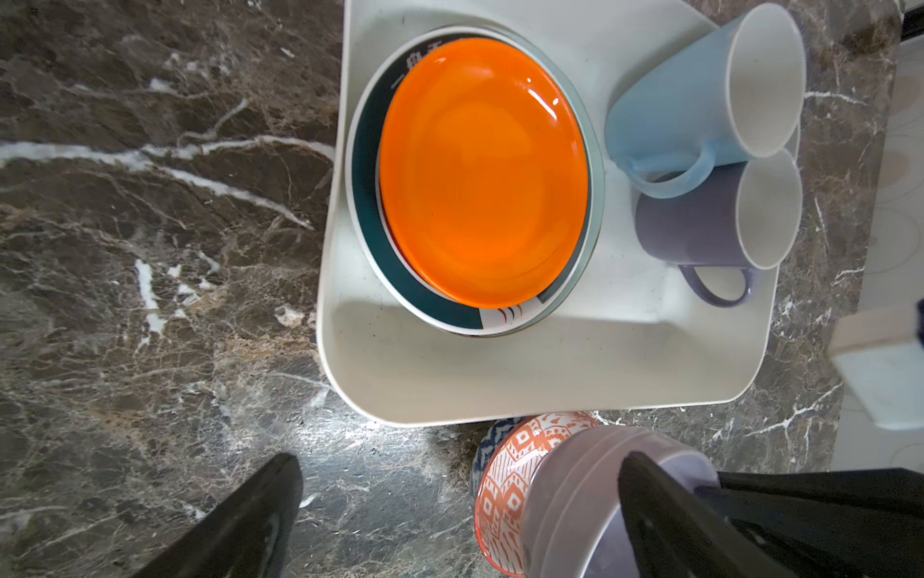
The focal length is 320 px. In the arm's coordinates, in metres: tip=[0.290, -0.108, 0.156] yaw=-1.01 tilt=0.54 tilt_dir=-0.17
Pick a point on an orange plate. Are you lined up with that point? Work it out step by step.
Orange plate: at (482, 161)
Where the gripper would land: (376, 350)
Gap right in the image: about 0.063 m
Gap up in the image: about 0.120 m
Image right, in the arm's axes = (cos(yaw), sin(yaw)) = (cos(-1.01), sin(-1.01)) = (0.532, -0.847)
Image up, in the arm's axes = (-sin(yaw), cos(yaw)) = (0.847, 0.532)
Move = gap right * image right + gap up * image up = 0.063 * (0.532, -0.847) + 0.120 * (0.847, 0.532) = (0.135, 0.010) m
New position = tip + move = (0.290, -0.108) + (0.135, 0.010) = (0.425, -0.098) m
Distance to move = sqrt(0.135^2 + 0.010^2) = 0.135 m
Lined up (within 0.02 m)? 0.135 >= 0.02, so no
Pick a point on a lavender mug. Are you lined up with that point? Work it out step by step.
Lavender mug: at (729, 223)
Where the gripper would land: (376, 350)
Gap right in the image: about 0.240 m
Gap up in the image: about 0.085 m
Image right, in the arm's axes = (cos(yaw), sin(yaw)) = (cos(-1.01), sin(-1.01)) = (0.532, -0.847)
Image up, in the arm's axes = (-sin(yaw), cos(yaw)) = (0.847, 0.532)
Move = gap right * image right + gap up * image up = 0.240 * (0.532, -0.847) + 0.085 * (0.847, 0.532) = (0.200, -0.158) m
New position = tip + move = (0.290, -0.108) + (0.200, -0.158) = (0.490, -0.266) m
Distance to move = sqrt(0.200^2 + (-0.158)^2) = 0.255 m
Lined up (within 0.02 m)? 0.255 >= 0.02, so no
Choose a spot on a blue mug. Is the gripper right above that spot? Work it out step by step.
Blue mug: at (710, 111)
Where the gripper would land: (376, 350)
Gap right in the image: about 0.189 m
Gap up in the image: about 0.146 m
Image right, in the arm's axes = (cos(yaw), sin(yaw)) = (cos(-1.01), sin(-1.01)) = (0.532, -0.847)
Image up, in the arm's axes = (-sin(yaw), cos(yaw)) = (0.847, 0.532)
Move = gap right * image right + gap up * image up = 0.189 * (0.532, -0.847) + 0.146 * (0.847, 0.532) = (0.224, -0.082) m
New position = tip + move = (0.290, -0.108) + (0.224, -0.082) = (0.514, -0.190) m
Distance to move = sqrt(0.224^2 + (-0.082)^2) = 0.239 m
Lined up (within 0.02 m)? 0.239 >= 0.02, so no
